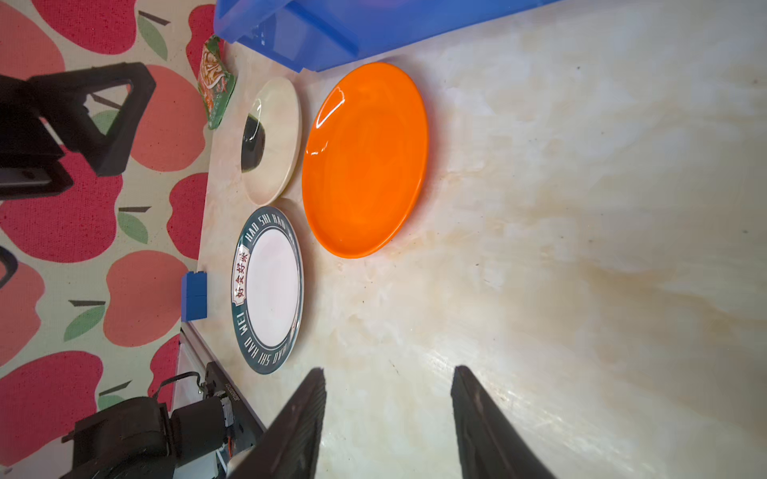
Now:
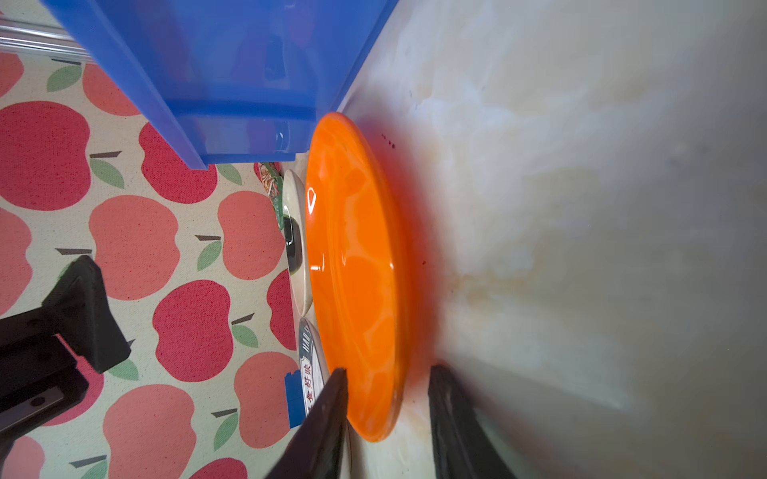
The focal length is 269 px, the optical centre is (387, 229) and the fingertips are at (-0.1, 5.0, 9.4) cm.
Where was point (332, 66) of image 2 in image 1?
[404, 30]
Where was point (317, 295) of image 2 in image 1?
[308, 171]
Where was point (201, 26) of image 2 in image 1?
out of view
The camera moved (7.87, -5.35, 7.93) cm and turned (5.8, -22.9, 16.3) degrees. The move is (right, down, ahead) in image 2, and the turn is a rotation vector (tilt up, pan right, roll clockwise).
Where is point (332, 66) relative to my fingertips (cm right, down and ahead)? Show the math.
In image 1: (404, 30)
Lens distortion: small
Without the rotation = (404, 30) rotated by (-5.8, 22.9, -16.3) degrees = (458, 46)
Disparity in x = 458 − 332 = 126 px
Pixels from centre = 458 − 387 = 71 px
Depth = (focal length × move right − pixels from centre × move ahead) ÷ disparity = (269 × 7.87 − 71 × 7.93) ÷ 126 = (2117.03 − 563.03) ÷ 126 = 1554 ÷ 126 = 12.3 cm
Right of the camera ≈ -2.5 cm
Down from the camera ≈ -7.0 cm
Offset = (right, down, depth) − fingertips = (-2.5, -7.0, 12.3) − (-0.1, 5.0, 9.4) = (-2.4, -12.0, 2.9) cm
Between the fingers? no
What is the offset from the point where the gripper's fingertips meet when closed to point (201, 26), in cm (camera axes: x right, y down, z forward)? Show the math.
In image 1: out of view, so can't triangulate
Depth ≈ 9.0 cm
Right of the camera ≈ -6.3 cm
Down from the camera ≈ -6.4 cm
Offset = (right, down, depth) − fingertips = (-6.3, -6.4, 9.0) − (-0.1, 5.0, 9.4) = (-6.2, -11.4, -0.4) cm
Between the fingers? no
